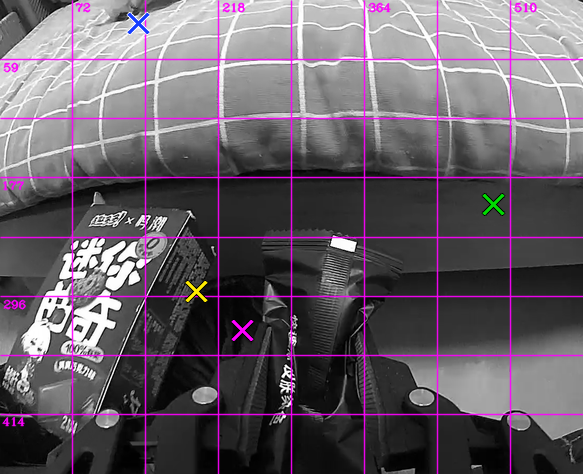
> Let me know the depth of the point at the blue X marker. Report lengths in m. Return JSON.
{"value_m": 0.297}
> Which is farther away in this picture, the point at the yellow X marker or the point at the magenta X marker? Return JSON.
{"value": "point at the magenta X marker"}
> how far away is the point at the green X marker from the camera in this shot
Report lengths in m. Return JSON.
{"value_m": 0.252}
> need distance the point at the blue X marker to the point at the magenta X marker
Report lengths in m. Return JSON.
{"value_m": 0.447}
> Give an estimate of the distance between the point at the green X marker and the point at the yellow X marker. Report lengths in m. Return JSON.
{"value_m": 0.254}
